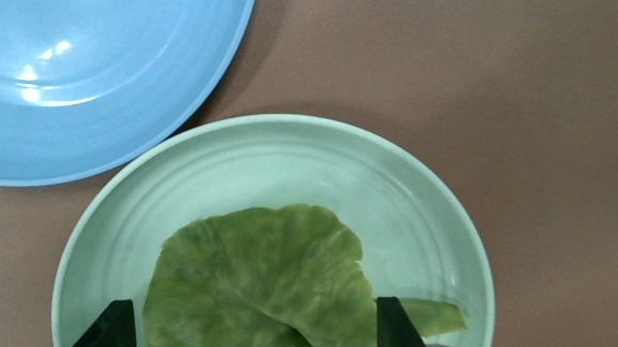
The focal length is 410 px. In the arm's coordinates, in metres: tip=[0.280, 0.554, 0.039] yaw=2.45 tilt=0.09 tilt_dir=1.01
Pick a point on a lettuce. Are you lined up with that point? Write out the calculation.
Lettuce: at (261, 307)
Spot straight below the gripper: (259, 279)
Offset right in the image ≈ 0.000 m
Offset up in the image ≈ -0.013 m
Image right, in the arm's axes = (cos(yaw), sin(yaw)) = (cos(2.45), sin(2.45)) = (-0.770, 0.638)
Image up, in the arm's axes = (-sin(yaw), cos(yaw)) = (-0.638, -0.770)
Move = offset right × image right + offset up × image up = 0.000 × (-0.770, 0.638) + (-0.013) × (-0.638, -0.770) = (0.008, 0.010) m
Target = tip + move = (0.280, 0.554) + (0.008, 0.010) = (0.288, 0.564) m
Length of the move = √(0.008² + 0.010²) = 0.013 m
Lined up (within 0.02 m)? 0.013 < 0.02, so yes
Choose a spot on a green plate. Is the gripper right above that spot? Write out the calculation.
Green plate: at (261, 152)
Spot straight below the gripper: (259, 279)
Offset right in the image ≈ 0.002 m
Offset up in the image ≈ 0.056 m
Image right, in the arm's axes = (cos(yaw), sin(yaw)) = (cos(2.45), sin(2.45)) = (-0.770, 0.638)
Image up, in the arm's axes = (-sin(yaw), cos(yaw)) = (-0.638, -0.770)
Move = offset right × image right + offset up × image up = 0.002 × (-0.770, 0.638) + 0.056 × (-0.638, -0.770) = (-0.037, -0.042) m
Target = tip + move = (0.280, 0.554) + (-0.037, -0.042) = (0.243, 0.512) m
Length of the move = √((-0.037)² + (-0.042)²) = 0.056 m
Lined up (within 0.02 m)? 0.056 ≥ 0.02, so no
